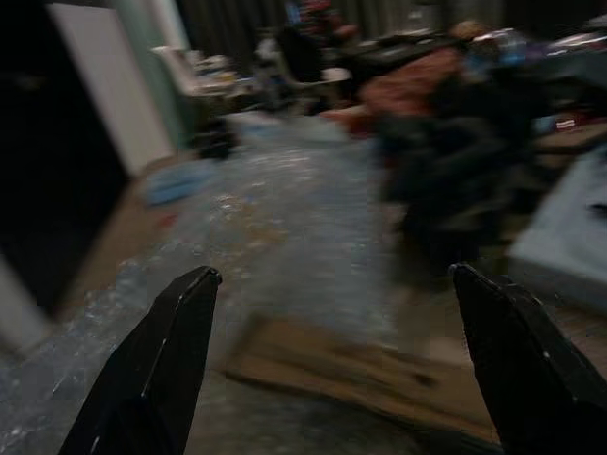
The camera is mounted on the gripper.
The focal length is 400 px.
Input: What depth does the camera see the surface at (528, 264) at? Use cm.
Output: Approx. 21.5 cm.
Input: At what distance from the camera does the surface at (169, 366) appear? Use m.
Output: Approx. 0.075 m.
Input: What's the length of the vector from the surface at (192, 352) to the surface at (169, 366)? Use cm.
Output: Approx. 1.2 cm.
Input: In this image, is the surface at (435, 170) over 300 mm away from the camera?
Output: No.
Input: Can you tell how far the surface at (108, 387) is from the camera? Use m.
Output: Approx. 0.067 m.
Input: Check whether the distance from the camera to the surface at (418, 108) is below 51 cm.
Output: Yes.
